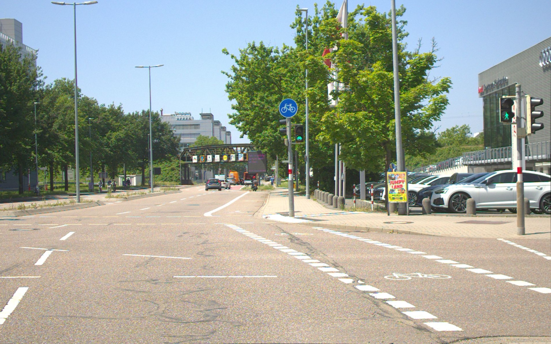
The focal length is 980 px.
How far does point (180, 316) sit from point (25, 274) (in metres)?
4.66

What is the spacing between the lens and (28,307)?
10.5 metres

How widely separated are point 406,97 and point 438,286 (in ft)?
55.2

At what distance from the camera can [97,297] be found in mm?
11231

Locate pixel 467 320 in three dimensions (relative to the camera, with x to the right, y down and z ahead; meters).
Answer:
(1.88, 1.47, 9.54)

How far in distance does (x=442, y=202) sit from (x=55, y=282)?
65.9 ft

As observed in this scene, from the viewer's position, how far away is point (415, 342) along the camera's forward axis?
839cm

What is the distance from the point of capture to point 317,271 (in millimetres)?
13904

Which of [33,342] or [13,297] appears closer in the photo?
[33,342]

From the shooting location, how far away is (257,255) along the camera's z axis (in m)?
16.7

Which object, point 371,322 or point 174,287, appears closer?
point 371,322

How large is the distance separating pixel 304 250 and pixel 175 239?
445 centimetres

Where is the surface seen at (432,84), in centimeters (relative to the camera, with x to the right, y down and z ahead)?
(505, -265, 3138)

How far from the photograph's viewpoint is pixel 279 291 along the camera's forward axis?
11.9 metres

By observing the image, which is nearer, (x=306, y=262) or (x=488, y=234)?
(x=306, y=262)

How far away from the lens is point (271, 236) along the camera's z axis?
21470 millimetres

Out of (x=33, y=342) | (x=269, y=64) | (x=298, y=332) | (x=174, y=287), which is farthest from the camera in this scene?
(x=269, y=64)

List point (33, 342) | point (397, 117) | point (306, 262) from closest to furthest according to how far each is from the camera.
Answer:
point (33, 342) < point (306, 262) < point (397, 117)

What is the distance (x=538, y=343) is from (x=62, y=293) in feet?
19.0

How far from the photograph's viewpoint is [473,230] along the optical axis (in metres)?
22.6

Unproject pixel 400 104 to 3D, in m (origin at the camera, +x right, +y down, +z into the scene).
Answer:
(4.20, -2.11, 32.52)

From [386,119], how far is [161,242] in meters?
13.6

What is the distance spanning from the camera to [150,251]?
57.9 ft
